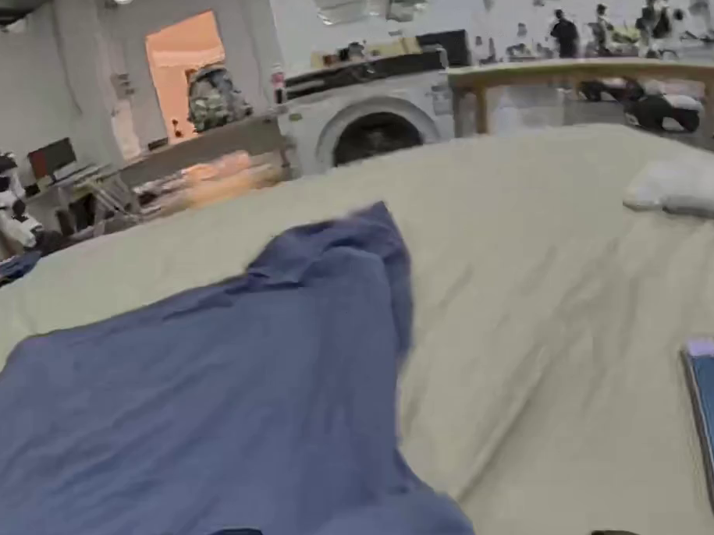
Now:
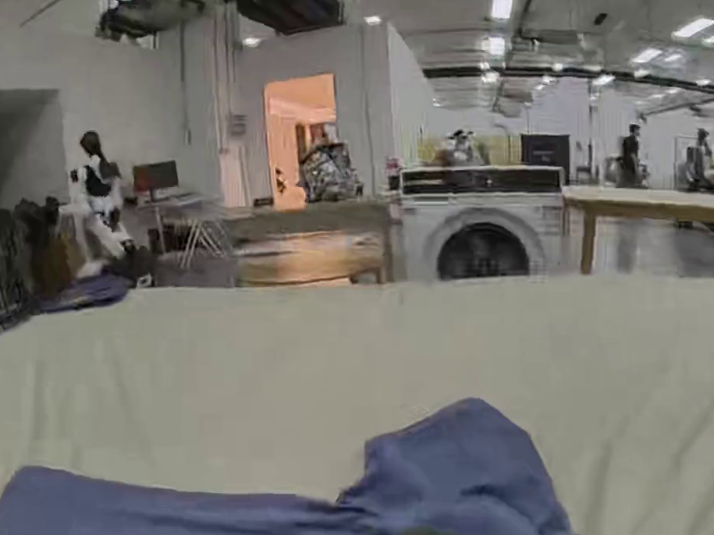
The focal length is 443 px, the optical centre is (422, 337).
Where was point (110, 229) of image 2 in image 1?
[17, 221]
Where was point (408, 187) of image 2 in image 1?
[291, 93]
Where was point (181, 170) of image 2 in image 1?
[76, 144]
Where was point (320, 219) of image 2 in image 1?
[213, 146]
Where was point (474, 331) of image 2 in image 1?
[356, 198]
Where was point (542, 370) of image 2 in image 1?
[418, 211]
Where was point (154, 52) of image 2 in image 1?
[28, 34]
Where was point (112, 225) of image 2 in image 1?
[19, 216]
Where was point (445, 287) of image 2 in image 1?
[337, 169]
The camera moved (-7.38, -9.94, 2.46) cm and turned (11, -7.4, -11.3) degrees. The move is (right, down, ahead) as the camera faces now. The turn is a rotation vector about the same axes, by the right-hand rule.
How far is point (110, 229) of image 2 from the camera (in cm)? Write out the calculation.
Match in image 1: (17, 221)
Lens distortion: too large to triangulate
Depth ≈ 328.4 cm
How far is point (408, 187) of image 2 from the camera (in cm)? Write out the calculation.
Match in image 1: (291, 93)
Lens distortion: too large to triangulate
Depth ≈ 155.2 cm
